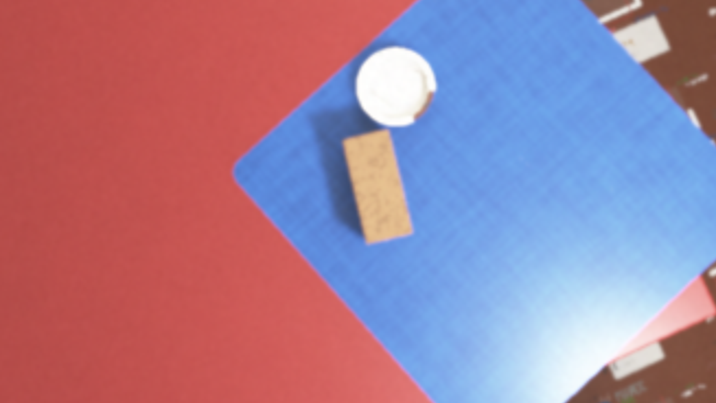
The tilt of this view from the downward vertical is 0°.
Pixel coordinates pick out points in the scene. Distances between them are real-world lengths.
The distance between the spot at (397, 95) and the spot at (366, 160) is 65 millimeters.
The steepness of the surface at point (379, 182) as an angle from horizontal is 0°.
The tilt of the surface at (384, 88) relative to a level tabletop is 0°.
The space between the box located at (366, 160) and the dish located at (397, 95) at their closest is 5 millimeters.
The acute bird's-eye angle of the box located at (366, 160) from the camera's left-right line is 77°.
